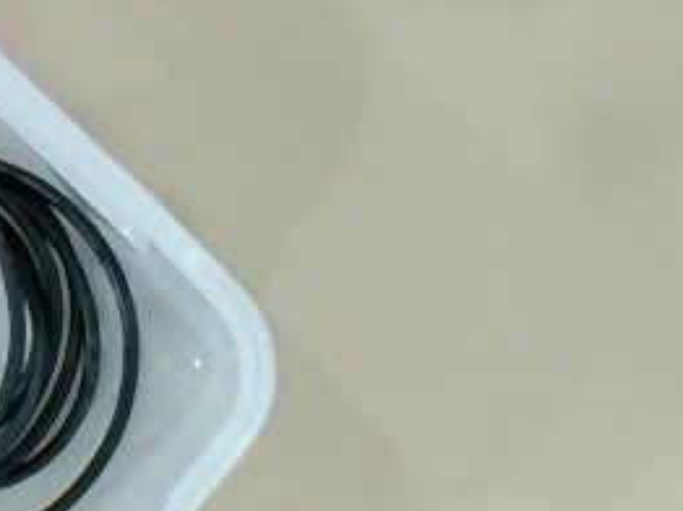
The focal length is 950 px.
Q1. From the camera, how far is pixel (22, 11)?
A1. It's 0.397 m away.

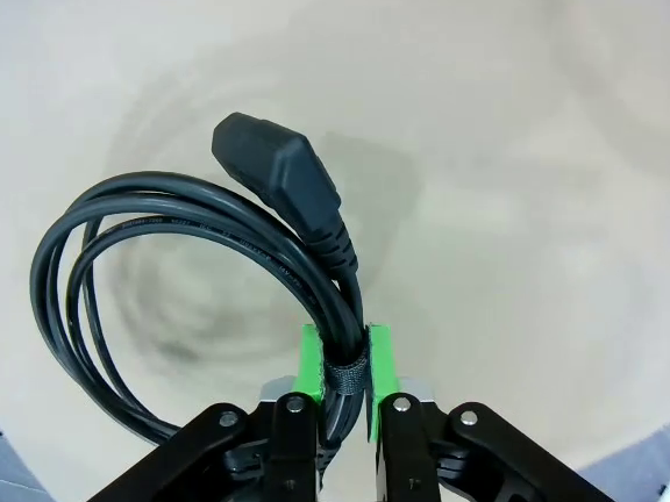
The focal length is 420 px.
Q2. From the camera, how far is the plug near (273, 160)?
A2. It's 0.096 m away.

